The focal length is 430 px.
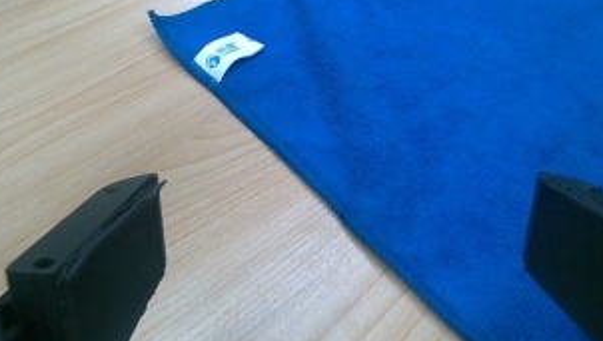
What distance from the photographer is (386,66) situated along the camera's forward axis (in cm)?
22.9

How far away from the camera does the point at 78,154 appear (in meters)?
0.189

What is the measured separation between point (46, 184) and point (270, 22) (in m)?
0.141

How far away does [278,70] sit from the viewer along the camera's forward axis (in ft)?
0.733

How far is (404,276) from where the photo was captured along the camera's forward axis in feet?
0.554

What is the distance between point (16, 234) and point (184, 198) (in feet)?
0.215

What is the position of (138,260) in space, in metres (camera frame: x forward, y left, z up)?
(0.084, 0.032, -0.018)

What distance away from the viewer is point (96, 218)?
76 mm

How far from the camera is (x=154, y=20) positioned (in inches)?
9.28

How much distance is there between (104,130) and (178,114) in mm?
34

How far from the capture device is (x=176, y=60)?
0.224 meters

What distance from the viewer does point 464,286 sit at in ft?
0.551

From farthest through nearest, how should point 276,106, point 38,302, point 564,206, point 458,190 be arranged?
point 276,106 → point 458,190 → point 564,206 → point 38,302

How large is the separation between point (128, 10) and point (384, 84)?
14.9 cm

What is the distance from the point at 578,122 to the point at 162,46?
0.218 metres

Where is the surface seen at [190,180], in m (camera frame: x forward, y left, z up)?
(0.186, 0.048, -0.004)

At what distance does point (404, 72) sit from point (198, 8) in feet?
0.400

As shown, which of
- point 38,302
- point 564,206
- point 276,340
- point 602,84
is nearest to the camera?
point 38,302

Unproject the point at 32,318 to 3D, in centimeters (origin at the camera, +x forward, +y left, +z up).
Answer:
(6.3, 4.0, -2.2)

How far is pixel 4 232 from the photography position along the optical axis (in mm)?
168

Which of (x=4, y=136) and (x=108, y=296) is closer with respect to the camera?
(x=108, y=296)

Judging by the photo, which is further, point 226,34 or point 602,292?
point 226,34

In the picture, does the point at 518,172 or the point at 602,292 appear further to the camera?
the point at 518,172
